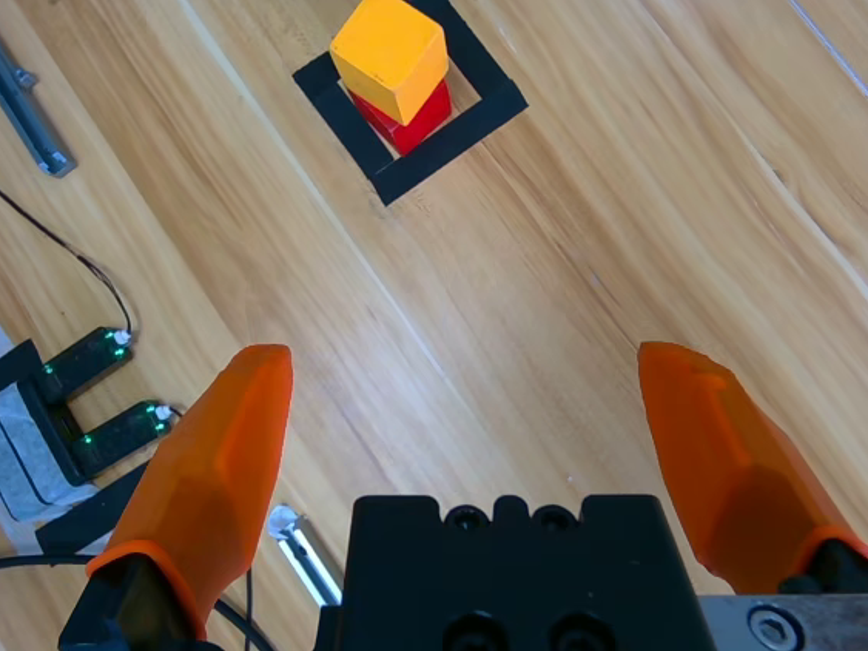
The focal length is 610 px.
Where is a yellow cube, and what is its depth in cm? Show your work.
Pixel: (389, 48)
Edges: (346, 24), (436, 85)
Size in the image = sqrt((436 - 346)^2 + (85 - 24)^2) = 109 px
Physical size: about 5.2 cm
Distance from the camera = focal length * physical size / size in the image = 610 * 5.2 / 109 = 29.1 cm
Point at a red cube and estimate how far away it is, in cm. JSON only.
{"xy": [406, 136], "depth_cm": 33.9}
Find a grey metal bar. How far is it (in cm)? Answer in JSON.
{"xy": [8, 79], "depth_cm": 36.7}
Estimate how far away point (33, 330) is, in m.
0.37
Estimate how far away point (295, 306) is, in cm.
35.8
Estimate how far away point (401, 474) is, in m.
0.35
